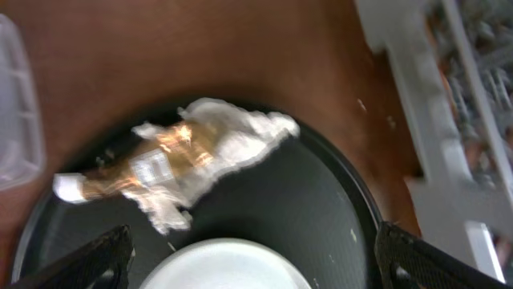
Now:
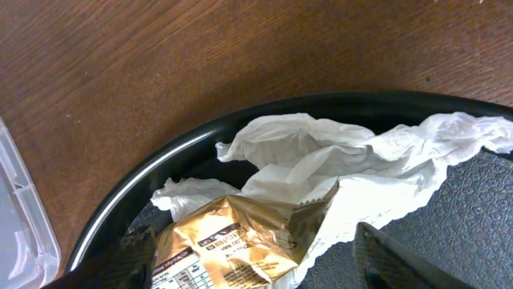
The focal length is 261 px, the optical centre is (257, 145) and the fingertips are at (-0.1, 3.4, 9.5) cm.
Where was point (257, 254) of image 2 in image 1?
[197, 152]
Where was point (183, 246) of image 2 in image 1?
[159, 147]
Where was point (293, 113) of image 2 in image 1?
[219, 99]
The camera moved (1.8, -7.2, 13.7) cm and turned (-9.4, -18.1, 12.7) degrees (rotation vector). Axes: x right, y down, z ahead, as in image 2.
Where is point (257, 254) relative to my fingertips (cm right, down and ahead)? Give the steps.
In image 1: (197, 152)
Lens distortion: small
Without the rotation = (197, 152) rotated by (9.4, 18.1, -12.7) degrees = (278, 113)
Parallax in y = 113 − 254 = -141 px
Pixels from centre = 113 − 145 = -32 px
Depth = (focal length × move down − pixels from centre × move ahead) ÷ parallax = (261 × (-7.2) − (-32) × 13.7) ÷ (-141) = (-1879.2 − (-438.4)) ÷ (-141) = -1440.8 ÷ (-141) = 10.2 cm
Right of the camera = (x − centre x) × depth ÷ focal length = (257 − 257) × 10.2 ÷ 261 = 0.0 cm
Down from the camera = (y − centre y) × depth ÷ focal length = (254 − 145) × 10.2 ÷ 261 = 4.3 cm
Offset = (right, down, depth) − fingertips = (0.0, 4.3, 10.2) − (-0.1, 3.4, 9.5) = (0.1, 0.9, 0.7) cm
Between the fingers? maybe
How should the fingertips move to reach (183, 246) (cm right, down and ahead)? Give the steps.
In image 1: (159, 147)
Lens distortion: small
Without the rotation = (159, 147) rotated by (9.4, 18.1, -12.7) degrees = (243, 117)
Parallax in y = 117 − 246 = -129 px
Pixels from centre = 117 − 145 = -28 px
Depth = (focal length × move down − pixels from centre × move ahead) ÷ parallax = (261 × (-7.2) − (-28) × 13.7) ÷ (-129) = (-1879.2 − (-383.6)) ÷ (-129) = -1495.6 ÷ (-129) = 11.6 cm
Right of the camera = (x − centre x) × depth ÷ focal length = (183 − 257) × 11.6 ÷ 261 = -3.3 cm
Down from the camera = (y − centre y) × depth ÷ focal length = (246 − 145) × 11.6 ÷ 261 = 4.5 cm
Offset = (right, down, depth) − fingertips = (-3.3, 4.5, 11.6) − (-0.1, 3.4, 9.5) = (-3.2, 1.1, 2.1) cm
Between the fingers? no
